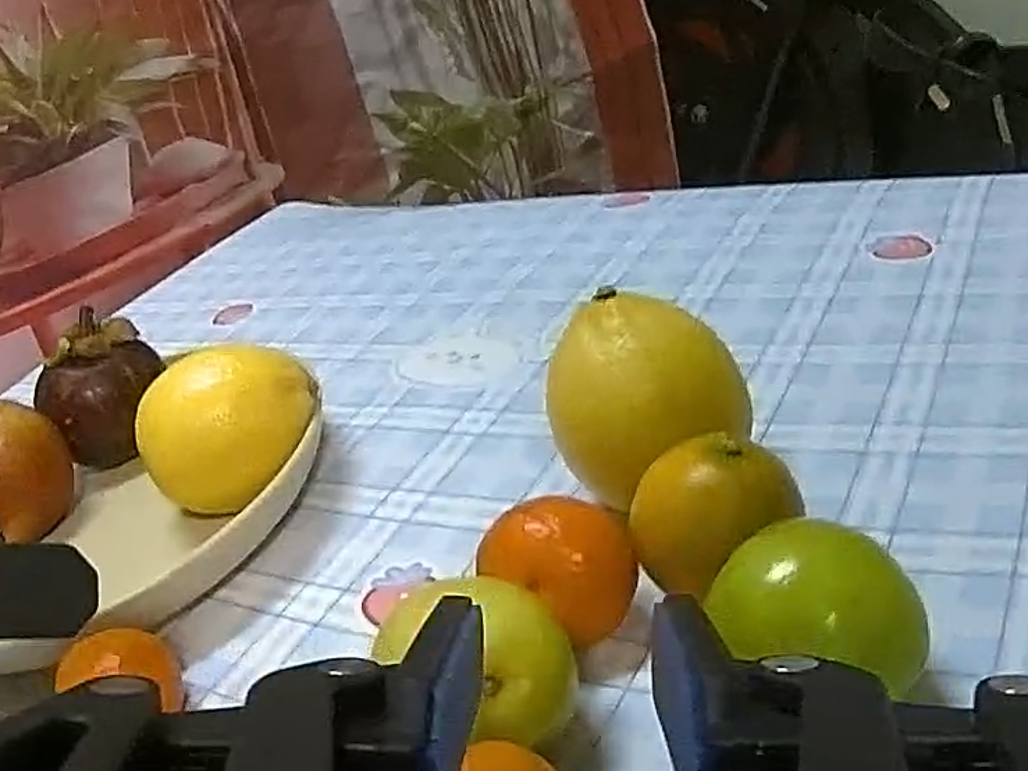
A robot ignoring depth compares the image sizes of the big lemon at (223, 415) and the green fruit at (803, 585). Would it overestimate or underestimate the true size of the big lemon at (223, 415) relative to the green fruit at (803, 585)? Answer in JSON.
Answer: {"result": "underestimate"}
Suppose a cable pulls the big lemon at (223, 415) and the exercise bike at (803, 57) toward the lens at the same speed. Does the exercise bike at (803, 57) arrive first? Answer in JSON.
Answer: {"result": "no"}
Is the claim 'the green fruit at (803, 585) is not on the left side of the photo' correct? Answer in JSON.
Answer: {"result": "yes"}
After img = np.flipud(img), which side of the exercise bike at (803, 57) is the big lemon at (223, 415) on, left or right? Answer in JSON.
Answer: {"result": "left"}
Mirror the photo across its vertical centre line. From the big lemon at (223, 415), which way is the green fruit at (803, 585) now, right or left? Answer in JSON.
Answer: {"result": "left"}
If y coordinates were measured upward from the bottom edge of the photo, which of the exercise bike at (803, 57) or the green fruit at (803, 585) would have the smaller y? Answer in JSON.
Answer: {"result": "the green fruit"}
